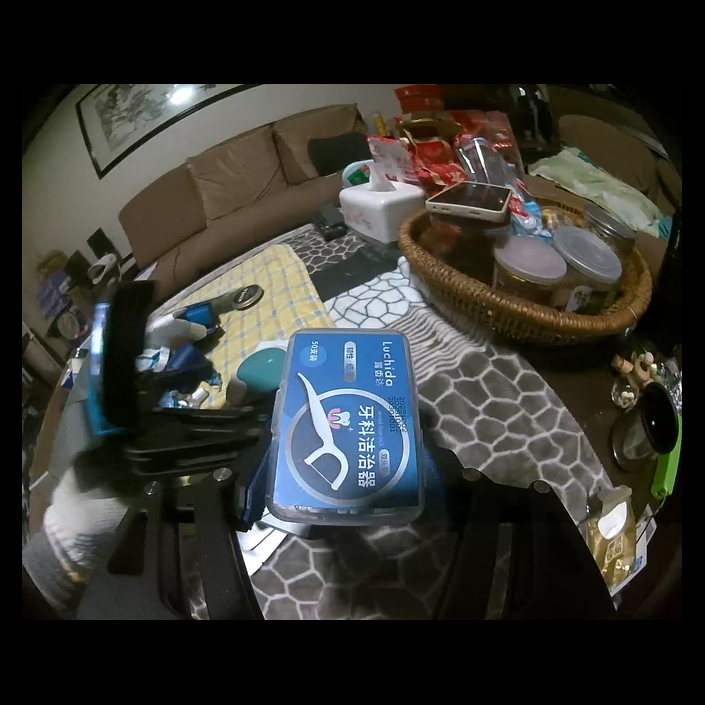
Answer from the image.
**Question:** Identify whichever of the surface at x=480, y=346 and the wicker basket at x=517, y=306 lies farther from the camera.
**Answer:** the surface at x=480, y=346

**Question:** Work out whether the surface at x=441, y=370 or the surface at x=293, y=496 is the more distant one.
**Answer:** the surface at x=441, y=370

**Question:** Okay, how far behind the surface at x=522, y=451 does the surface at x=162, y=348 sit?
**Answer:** 14.9 centimeters

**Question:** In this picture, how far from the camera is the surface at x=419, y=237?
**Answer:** 31.3 centimeters

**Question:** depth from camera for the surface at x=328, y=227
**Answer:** 49.2 centimeters

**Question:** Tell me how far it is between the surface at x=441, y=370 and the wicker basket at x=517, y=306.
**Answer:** 9.2 centimeters

